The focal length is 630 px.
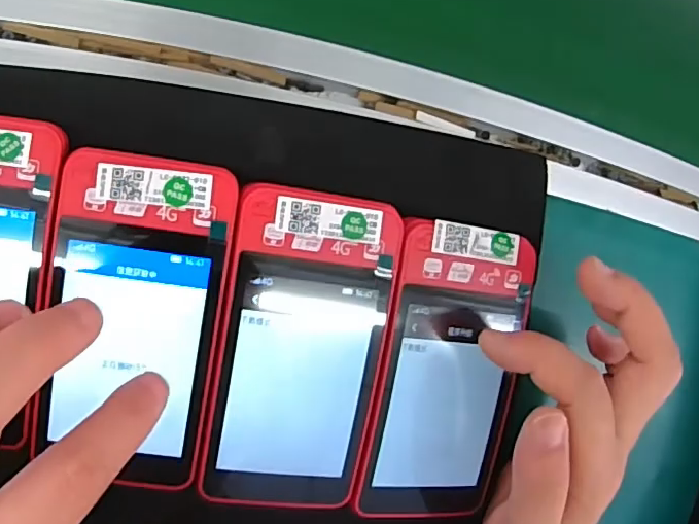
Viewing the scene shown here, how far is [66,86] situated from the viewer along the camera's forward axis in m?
0.214

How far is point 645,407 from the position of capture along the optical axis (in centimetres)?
22.5

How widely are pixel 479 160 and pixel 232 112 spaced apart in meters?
0.107

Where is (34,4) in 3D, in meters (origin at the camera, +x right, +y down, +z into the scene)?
(-0.121, -0.104, 0.213)

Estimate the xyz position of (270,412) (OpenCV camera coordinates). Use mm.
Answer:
(-27, 55, 224)

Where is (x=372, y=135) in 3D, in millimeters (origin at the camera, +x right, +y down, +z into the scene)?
(10, -50, 251)

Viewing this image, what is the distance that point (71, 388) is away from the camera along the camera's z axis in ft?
0.663

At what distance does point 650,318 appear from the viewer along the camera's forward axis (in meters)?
0.218

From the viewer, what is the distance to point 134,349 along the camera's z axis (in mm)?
208

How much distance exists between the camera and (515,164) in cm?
27.2

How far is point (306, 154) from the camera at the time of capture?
24.2 centimetres

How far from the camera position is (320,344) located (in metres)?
0.228

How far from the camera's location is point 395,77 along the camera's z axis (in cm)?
26.5
